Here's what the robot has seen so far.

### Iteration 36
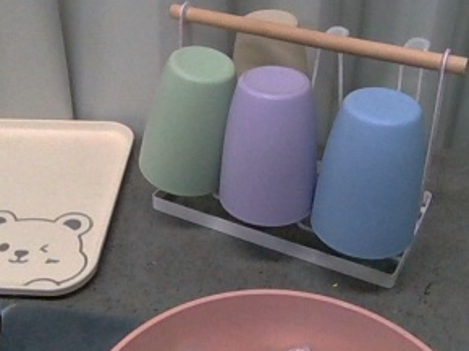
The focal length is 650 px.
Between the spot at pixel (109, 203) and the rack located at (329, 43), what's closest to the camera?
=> rack located at (329, 43)
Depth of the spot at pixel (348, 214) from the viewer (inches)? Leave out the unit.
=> 18.0

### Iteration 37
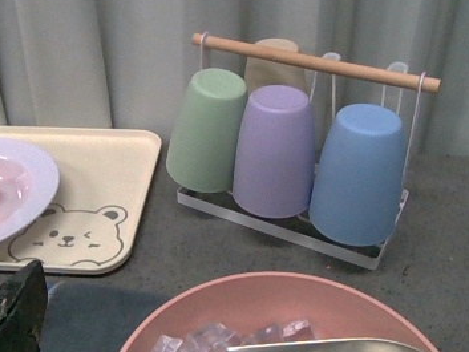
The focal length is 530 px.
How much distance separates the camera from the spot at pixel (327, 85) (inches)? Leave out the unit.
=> 21.3
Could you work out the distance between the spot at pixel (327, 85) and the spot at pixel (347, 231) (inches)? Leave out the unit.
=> 6.3
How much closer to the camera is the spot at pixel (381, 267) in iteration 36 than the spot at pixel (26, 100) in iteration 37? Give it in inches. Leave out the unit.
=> 7.2
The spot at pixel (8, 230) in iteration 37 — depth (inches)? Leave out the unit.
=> 19.8
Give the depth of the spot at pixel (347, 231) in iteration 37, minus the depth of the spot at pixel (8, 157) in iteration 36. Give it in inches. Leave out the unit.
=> -8.2
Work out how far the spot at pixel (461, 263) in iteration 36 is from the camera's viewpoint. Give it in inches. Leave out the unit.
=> 21.8
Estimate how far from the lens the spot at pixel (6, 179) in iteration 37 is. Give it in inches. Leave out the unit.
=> 24.6
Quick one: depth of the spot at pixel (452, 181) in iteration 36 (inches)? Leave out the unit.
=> 25.9
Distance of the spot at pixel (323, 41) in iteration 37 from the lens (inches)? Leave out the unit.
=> 25.3
